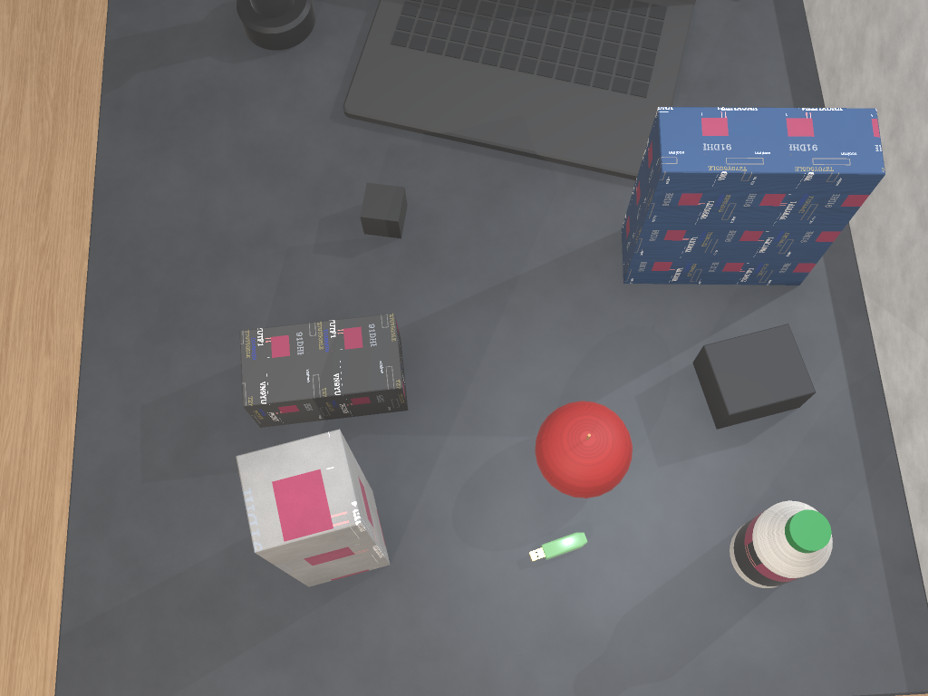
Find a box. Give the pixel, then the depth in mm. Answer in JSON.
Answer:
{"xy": [753, 376], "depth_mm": 842}

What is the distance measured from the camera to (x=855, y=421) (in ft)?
2.877

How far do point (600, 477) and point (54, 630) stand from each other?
1269mm

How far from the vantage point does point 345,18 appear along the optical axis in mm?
1029

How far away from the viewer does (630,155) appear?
956mm

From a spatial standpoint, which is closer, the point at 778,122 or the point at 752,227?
the point at 778,122

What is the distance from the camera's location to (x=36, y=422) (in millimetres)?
1821

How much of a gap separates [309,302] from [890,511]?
54.8cm

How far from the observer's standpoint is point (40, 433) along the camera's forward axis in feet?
5.950

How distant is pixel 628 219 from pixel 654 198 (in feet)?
0.429

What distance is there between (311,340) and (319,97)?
0.969 feet

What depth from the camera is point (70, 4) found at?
213.1 centimetres

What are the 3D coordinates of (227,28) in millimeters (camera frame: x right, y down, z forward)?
(-246, -332, 1028)

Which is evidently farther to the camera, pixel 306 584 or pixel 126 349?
pixel 126 349

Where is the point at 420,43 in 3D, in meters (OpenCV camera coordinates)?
(-0.045, -0.309, 1.002)

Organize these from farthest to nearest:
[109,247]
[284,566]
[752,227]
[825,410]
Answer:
[109,247] > [825,410] > [752,227] > [284,566]

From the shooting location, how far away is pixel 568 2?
3.336 feet

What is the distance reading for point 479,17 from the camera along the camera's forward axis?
101.1 cm
